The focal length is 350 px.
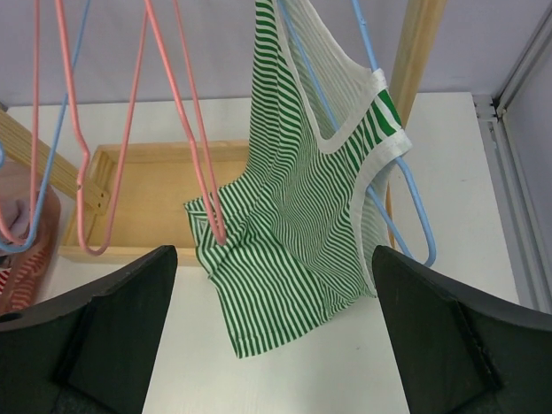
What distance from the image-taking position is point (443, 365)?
0.087 metres

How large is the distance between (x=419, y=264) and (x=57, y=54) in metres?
0.857

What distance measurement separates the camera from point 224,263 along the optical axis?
0.552 metres

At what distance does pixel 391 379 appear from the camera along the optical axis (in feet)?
1.601

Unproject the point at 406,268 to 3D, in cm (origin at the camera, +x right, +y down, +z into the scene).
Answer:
(4.3, 2.0, 11.3)

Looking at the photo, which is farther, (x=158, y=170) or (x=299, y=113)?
(x=158, y=170)

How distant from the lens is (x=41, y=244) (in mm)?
607

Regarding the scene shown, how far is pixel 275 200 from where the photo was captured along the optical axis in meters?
0.551

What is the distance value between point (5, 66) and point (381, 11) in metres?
0.798

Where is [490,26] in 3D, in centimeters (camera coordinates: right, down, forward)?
(36.8, -31.1, 58.9)

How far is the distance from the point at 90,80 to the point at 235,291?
58.9cm

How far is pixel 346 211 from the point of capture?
28.3cm

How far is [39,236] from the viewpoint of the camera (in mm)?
605

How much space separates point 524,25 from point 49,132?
994 mm

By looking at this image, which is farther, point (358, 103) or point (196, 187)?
point (196, 187)

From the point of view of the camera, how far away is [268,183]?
547 millimetres

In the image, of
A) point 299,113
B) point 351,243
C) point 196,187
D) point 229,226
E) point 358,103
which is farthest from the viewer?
point 196,187
